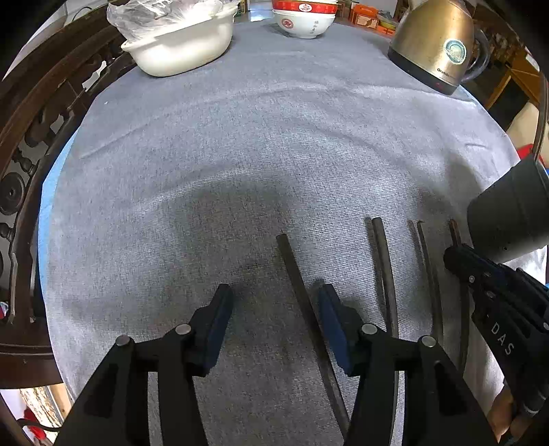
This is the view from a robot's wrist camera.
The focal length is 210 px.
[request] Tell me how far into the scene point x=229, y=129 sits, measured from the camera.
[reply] approximately 16.8cm
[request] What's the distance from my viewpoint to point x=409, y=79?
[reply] approximately 22.3cm
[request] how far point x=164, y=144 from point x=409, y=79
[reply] approximately 37.8cm
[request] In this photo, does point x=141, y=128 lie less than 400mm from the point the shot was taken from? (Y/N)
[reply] Y
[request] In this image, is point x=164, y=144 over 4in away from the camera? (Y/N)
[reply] Y
